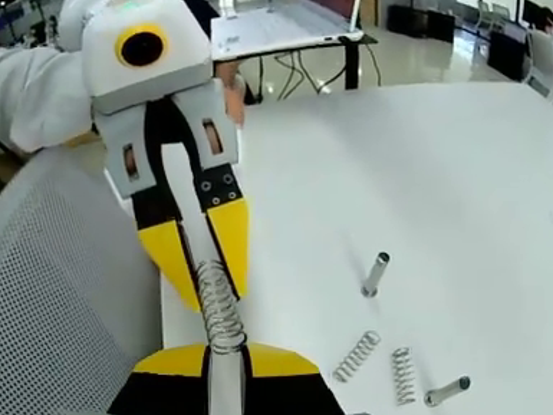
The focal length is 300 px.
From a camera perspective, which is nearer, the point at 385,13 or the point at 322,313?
the point at 322,313

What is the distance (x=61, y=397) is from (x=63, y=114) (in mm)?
239

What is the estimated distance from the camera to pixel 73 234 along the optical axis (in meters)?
0.237

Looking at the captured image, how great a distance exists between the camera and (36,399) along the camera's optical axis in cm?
13.4

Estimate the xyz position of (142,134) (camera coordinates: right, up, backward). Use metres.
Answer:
(-0.076, 0.043, -0.161)

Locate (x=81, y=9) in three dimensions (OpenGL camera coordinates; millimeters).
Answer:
(-101, 114, -117)

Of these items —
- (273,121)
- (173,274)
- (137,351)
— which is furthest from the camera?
(273,121)

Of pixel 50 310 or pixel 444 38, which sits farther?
pixel 444 38

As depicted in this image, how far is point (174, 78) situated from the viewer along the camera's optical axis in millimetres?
158

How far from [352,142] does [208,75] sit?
349 millimetres

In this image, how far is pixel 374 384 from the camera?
0.222 metres

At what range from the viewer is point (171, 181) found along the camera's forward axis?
42.7 centimetres

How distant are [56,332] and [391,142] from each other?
51.2cm

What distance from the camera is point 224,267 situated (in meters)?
0.148

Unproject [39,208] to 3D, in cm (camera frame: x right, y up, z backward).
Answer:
(-20.3, 0.0, -20.6)

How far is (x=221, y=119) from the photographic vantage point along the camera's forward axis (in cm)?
17.1

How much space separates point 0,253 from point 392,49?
442.3 cm

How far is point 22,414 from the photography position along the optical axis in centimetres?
11.5

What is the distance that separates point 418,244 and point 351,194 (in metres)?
0.111

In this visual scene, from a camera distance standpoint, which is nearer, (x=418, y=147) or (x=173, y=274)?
(x=173, y=274)

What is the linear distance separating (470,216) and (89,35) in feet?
1.447

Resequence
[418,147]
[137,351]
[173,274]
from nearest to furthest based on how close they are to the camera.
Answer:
[173,274] < [137,351] < [418,147]

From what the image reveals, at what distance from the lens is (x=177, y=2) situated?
12.4cm
